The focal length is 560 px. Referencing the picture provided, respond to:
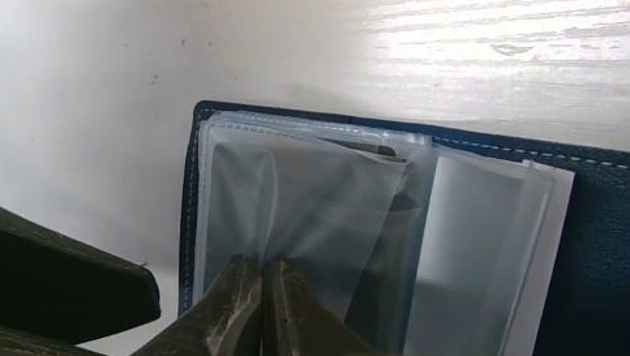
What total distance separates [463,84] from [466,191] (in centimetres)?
2.9

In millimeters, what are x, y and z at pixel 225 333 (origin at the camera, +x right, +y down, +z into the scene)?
(-15, 25, 90)

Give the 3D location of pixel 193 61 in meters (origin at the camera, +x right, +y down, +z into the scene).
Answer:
(-0.043, -0.040, 0.196)

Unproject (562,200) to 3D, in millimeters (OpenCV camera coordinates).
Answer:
(58, 5, 136)

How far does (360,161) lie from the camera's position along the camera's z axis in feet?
0.496

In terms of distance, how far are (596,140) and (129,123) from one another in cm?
15.8

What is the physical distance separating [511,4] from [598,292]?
73 millimetres

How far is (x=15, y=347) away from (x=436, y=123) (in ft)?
0.384

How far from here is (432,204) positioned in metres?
0.150

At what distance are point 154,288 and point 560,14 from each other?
130 millimetres

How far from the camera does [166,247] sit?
21.0 centimetres

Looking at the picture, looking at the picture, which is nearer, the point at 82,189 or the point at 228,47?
the point at 228,47

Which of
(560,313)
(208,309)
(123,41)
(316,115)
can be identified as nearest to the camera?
(208,309)

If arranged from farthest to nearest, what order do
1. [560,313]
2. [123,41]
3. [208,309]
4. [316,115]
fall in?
[123,41] > [316,115] > [560,313] > [208,309]

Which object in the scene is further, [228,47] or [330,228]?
[228,47]

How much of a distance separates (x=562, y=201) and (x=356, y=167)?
50 mm

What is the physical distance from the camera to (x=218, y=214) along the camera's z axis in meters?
0.151

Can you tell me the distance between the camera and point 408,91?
0.161 meters

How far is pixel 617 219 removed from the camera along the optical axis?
133 mm

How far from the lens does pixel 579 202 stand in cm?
13.6

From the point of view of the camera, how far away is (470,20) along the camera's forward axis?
151 millimetres

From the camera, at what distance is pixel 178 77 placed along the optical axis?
20.0cm

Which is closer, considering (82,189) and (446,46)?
(446,46)
